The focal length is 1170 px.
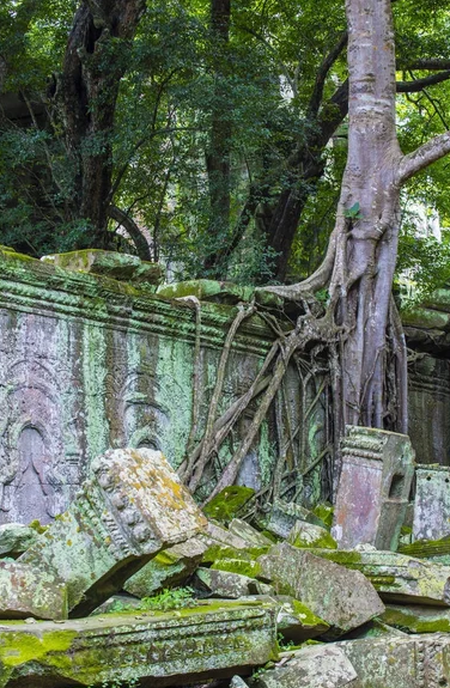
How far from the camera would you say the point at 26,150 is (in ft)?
38.1

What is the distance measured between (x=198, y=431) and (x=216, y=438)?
0.15 metres

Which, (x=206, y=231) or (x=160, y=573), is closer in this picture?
(x=160, y=573)

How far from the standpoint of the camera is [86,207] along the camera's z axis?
11868 mm

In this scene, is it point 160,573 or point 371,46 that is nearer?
point 160,573

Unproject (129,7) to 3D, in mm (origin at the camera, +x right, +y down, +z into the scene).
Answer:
(-975, -3447, 12015)

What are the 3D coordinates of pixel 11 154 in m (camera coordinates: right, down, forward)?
(-2.13, -1.89, 11.68)

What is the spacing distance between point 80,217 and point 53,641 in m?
8.54

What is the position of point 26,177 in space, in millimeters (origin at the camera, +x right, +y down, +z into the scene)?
(-2152, -1807, 12727)

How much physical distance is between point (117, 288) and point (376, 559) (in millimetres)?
3480

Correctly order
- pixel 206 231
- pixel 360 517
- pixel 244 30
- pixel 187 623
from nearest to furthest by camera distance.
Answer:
1. pixel 187 623
2. pixel 360 517
3. pixel 206 231
4. pixel 244 30

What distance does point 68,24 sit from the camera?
1333cm

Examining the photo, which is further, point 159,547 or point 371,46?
point 371,46

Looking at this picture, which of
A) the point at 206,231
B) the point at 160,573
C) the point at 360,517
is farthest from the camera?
the point at 206,231

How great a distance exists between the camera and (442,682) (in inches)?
169

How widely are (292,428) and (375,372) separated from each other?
873 millimetres

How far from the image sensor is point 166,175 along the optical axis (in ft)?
39.7

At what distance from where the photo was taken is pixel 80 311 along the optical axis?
805 cm

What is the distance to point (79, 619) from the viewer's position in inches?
160

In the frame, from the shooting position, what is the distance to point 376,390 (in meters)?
9.67

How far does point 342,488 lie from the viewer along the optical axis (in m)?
7.35

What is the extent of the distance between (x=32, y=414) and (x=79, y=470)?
514 mm

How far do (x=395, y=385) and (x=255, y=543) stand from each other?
12.4 ft
